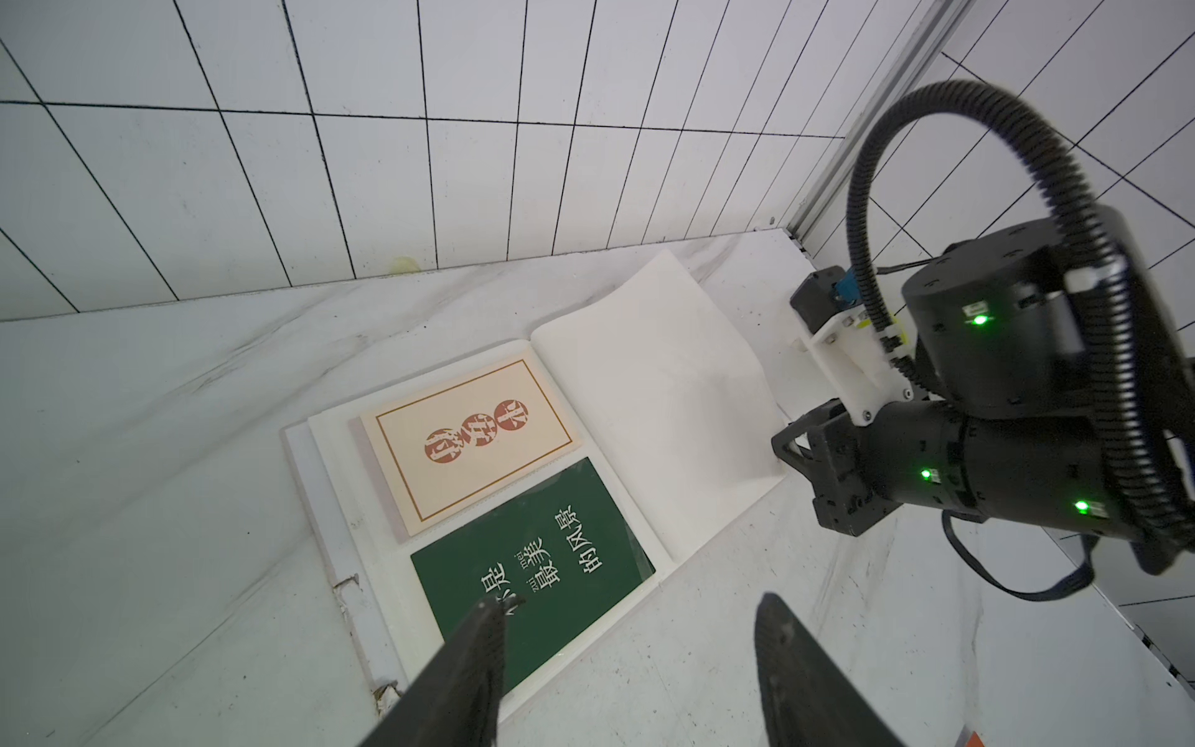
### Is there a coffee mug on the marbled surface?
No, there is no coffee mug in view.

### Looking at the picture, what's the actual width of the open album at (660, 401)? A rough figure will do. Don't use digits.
Nine inches

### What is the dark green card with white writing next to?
It is next to the cream card with red-brown markings.

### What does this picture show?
Seen from between two dark gripper fingers, an open white album or book with a cream card and a green card on it lies on a pale marbled surface, with another black robot arm at the right.

